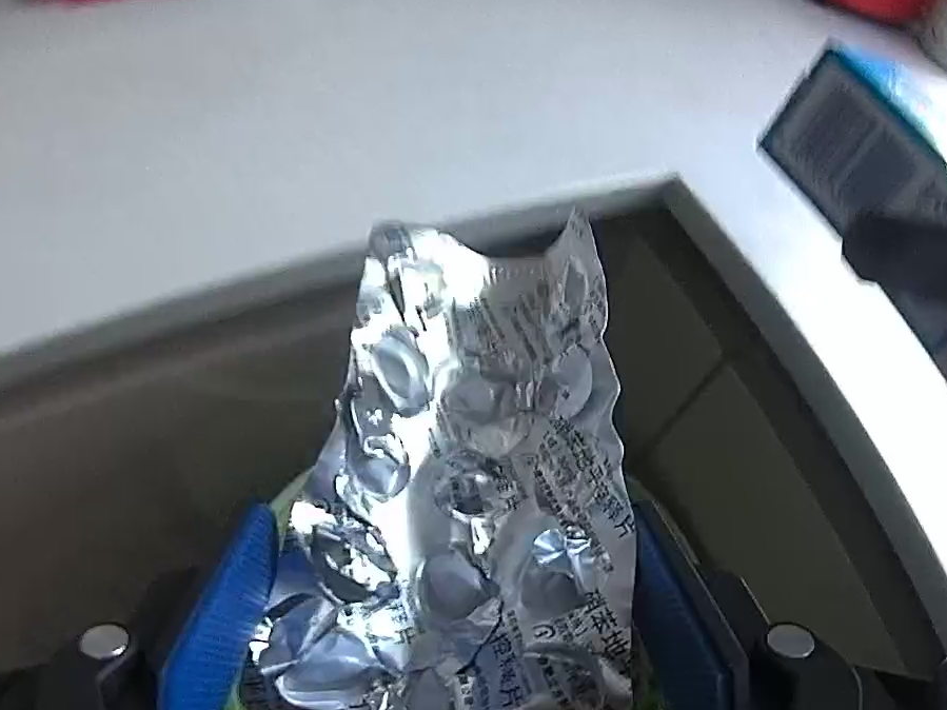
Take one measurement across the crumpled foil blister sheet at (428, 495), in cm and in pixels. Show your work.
Real size ~ 5.9 cm
Edge pixels: (297, 495), (629, 497)
Size in the image = sqrt((629 - 297)**2 + (497 - 495)**2) = 332 px
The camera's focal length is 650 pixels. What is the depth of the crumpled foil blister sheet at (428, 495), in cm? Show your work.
Distance from the camera = focal length * real size / size in the image = 650 * 5.9 / 332 = 11.6 cm
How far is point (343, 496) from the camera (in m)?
0.11
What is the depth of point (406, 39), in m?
0.30
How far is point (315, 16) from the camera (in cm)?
30.9
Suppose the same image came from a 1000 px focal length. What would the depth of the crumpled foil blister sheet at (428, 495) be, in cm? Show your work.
Distance from the camera = focal length * real size / size in the image = 1000 * 5.9 / 332 = 17.8 cm
